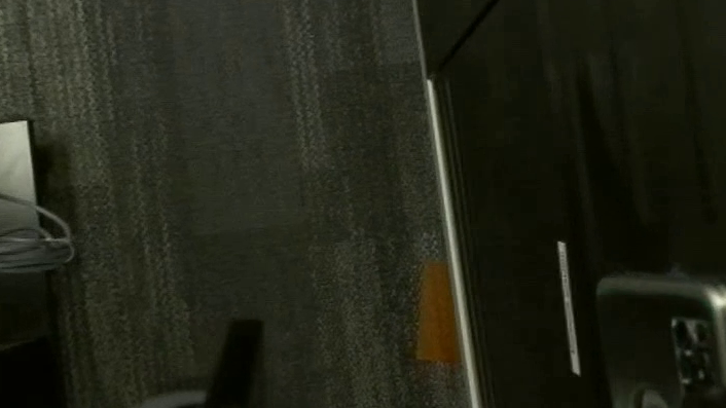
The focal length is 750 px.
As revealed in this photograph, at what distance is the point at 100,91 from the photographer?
3.213ft

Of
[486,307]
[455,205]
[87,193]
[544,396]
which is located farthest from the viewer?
[87,193]

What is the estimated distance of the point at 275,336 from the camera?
3.209 feet

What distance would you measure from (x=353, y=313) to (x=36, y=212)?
413 millimetres

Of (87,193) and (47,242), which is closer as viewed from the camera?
(47,242)

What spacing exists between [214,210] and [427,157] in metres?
0.29

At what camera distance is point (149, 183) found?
97.7 centimetres

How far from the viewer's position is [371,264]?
1.00 metres

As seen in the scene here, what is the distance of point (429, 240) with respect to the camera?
1.01 meters

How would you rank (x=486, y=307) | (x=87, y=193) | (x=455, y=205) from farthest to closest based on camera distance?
(x=87, y=193)
(x=455, y=205)
(x=486, y=307)

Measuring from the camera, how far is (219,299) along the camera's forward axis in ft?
3.20

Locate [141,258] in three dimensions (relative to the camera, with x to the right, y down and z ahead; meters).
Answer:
(-0.289, 0.071, 0.968)

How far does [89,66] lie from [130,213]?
0.20 metres

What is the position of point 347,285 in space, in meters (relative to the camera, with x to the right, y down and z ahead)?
(-0.022, 0.108, 0.992)

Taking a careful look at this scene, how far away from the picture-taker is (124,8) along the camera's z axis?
3.248 ft

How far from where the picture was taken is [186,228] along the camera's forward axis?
0.98 m

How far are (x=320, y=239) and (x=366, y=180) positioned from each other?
3.95 inches

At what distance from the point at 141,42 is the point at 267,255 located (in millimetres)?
325

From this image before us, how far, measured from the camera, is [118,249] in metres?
0.97

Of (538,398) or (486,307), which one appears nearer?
(538,398)

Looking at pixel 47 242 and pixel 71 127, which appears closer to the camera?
pixel 47 242

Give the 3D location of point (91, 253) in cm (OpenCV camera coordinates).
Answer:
(-35.4, 6.4, 96.2)

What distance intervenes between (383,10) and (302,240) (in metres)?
0.33
